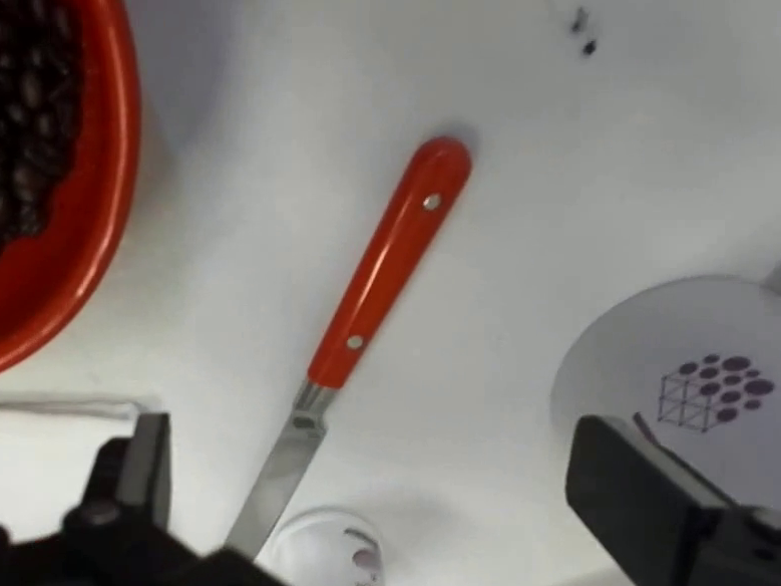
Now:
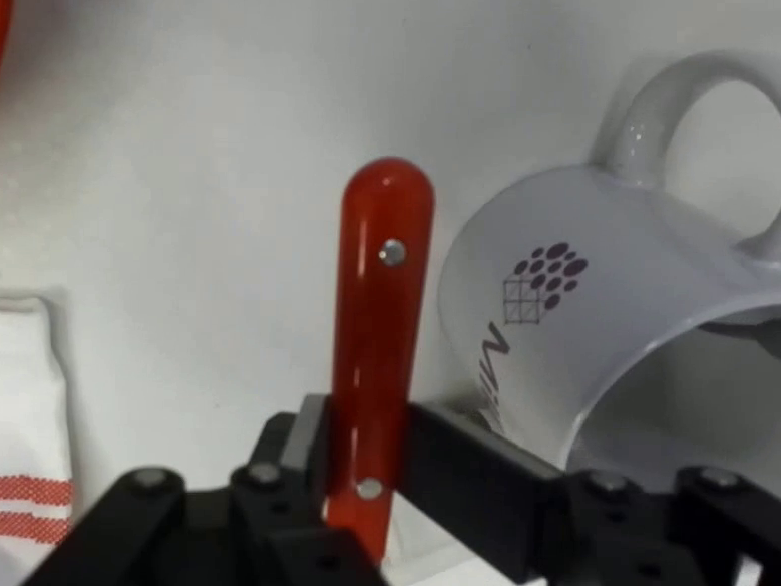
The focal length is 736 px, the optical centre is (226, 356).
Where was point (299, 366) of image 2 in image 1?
[375, 473]
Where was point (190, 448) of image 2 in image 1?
[268, 539]
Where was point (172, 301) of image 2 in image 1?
[258, 411]
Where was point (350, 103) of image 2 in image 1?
[435, 245]
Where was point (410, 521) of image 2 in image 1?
out of view
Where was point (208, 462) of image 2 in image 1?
[284, 553]
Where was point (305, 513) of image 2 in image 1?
on the gripper
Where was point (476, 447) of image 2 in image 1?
on the gripper
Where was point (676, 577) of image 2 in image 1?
on the gripper
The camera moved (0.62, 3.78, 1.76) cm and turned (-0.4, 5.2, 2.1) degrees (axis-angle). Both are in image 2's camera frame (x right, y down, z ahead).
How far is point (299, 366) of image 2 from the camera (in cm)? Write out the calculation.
In image 1: (375, 473)
Lens distortion: small
With the camera's turn undone = (375, 473) rotated by (0.4, -5.2, -2.1) degrees = (310, 462)
Disparity in y = 462 - 366 = 96 px
Pixels from centre = 462 - 356 = 106 px
Depth = (focal length × move down - pixels from centre × move ahead) / disparity = (736 × 3.78 - 106 × 1.76) / 96 = (2782.08 - 186.56) / 96 = 2595.52 / 96 = 27.0 cm
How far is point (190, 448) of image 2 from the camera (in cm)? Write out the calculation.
In image 1: (268, 539)
Lens distortion: small
With the camera's turn undone = (268, 539) rotated by (0.4, -5.2, -2.1) degrees = (208, 533)
Disparity in y = 533 - 448 = 85 px
Pixels from centre = 533 - 356 = 177 px
Depth = (focal length × move down - pixels from centre × move ahead) / disparity = (736 × 3.78 - 177 × 1.76) / 85 = (2782.08 - 311.52) / 85 = 2470.56 / 85 = 29.1 cm
